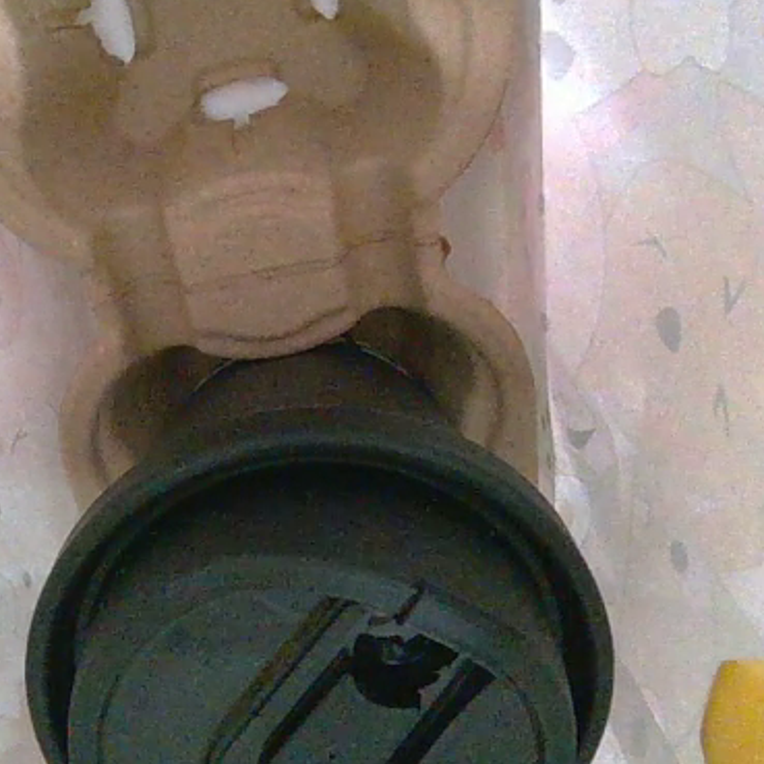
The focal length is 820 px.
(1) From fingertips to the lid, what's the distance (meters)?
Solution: 0.013
